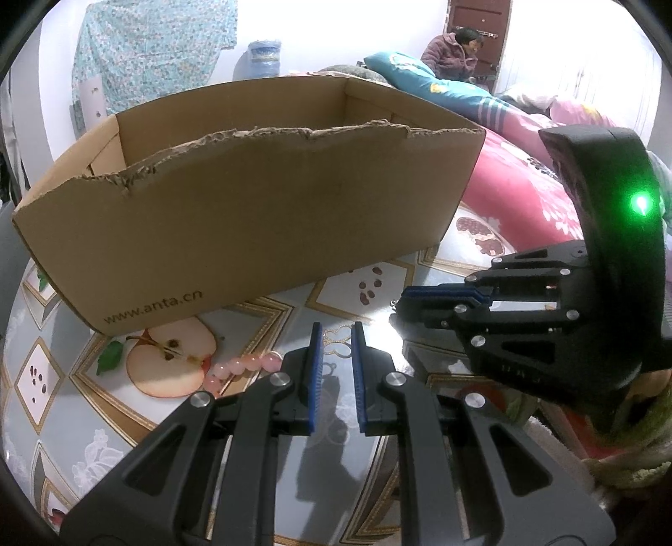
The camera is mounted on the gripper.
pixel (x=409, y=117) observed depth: 21.2cm
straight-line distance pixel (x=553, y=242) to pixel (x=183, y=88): 228.4cm
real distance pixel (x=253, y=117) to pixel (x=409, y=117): 18.3cm
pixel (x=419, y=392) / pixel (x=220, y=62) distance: 230.6cm
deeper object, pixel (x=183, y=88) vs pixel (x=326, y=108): Pixel (x=183, y=88)
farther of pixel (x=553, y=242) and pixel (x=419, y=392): Pixel (x=553, y=242)
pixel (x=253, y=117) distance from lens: 26.4cm
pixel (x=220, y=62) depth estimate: 138.5cm
